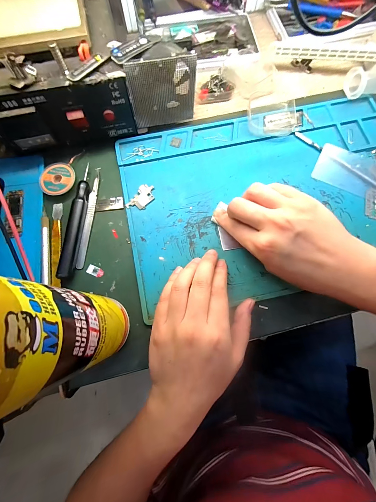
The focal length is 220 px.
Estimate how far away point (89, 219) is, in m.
0.273
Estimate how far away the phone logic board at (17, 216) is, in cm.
27.1
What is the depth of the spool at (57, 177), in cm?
28.3
